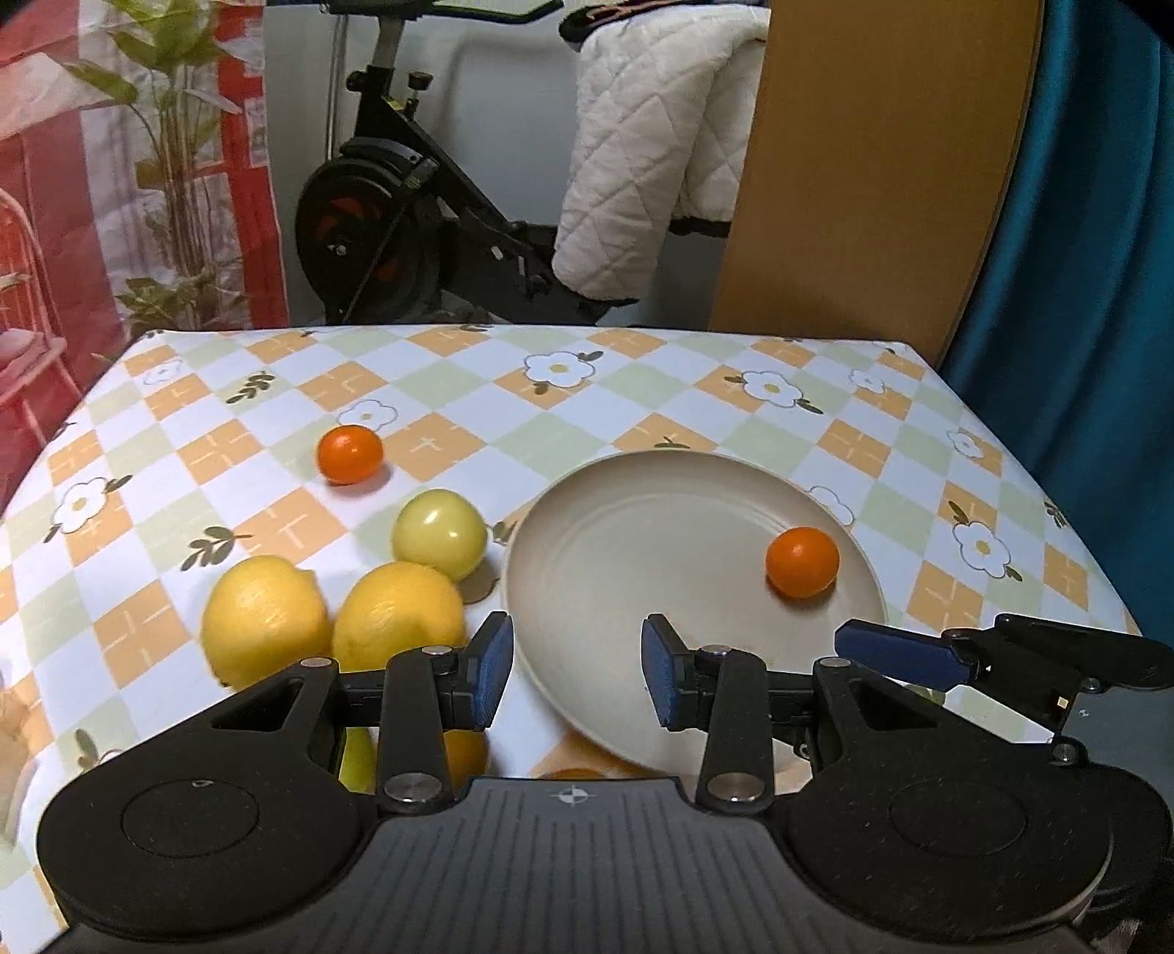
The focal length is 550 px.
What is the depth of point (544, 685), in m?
0.211
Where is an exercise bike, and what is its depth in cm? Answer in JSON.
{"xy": [409, 220], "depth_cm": 103.8}
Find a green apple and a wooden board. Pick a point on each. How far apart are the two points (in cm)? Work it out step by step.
Green apple: at (440, 533), depth ≈ 24.8 cm
Wooden board: at (865, 176), depth ≈ 47.2 cm
Gap in the image plane ≈ 53.9 cm
Depth gap = 47.2 − 24.8 = 22.4 cm
Distance = √(gap in the image plane² + depth gap²) = √(53.9² + 22.4²) = 58.4 cm
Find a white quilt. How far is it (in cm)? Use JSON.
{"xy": [652, 162], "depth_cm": 65.5}
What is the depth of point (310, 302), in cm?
134.9
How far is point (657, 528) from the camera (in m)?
0.303
